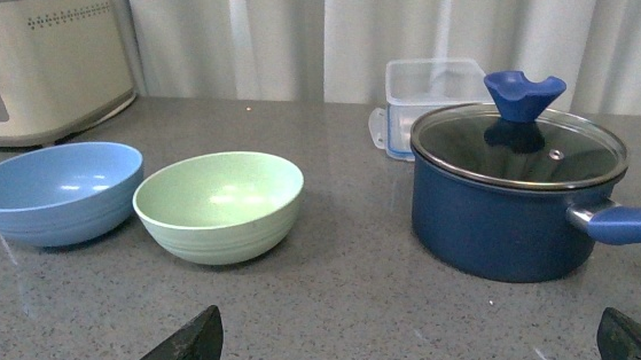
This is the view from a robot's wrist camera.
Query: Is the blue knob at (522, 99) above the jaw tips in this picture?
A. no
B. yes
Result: B
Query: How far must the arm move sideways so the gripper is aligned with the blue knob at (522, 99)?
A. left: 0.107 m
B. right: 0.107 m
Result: B
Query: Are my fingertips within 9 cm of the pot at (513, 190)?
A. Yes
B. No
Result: B
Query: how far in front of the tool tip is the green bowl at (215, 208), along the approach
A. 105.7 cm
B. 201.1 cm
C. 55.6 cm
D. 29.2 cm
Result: D
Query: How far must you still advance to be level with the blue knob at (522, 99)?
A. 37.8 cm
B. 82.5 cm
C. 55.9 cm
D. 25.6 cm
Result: D
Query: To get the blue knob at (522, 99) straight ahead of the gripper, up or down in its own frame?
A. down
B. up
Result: A
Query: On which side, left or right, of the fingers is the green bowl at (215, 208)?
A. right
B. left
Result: B
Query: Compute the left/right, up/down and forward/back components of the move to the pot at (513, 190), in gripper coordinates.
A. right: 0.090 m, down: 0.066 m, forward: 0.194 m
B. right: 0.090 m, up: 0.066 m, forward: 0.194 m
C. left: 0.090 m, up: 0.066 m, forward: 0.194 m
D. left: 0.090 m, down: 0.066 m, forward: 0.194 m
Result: A
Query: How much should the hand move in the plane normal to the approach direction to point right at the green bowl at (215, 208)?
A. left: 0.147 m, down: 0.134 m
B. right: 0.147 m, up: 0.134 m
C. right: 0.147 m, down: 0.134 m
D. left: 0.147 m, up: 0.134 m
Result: A
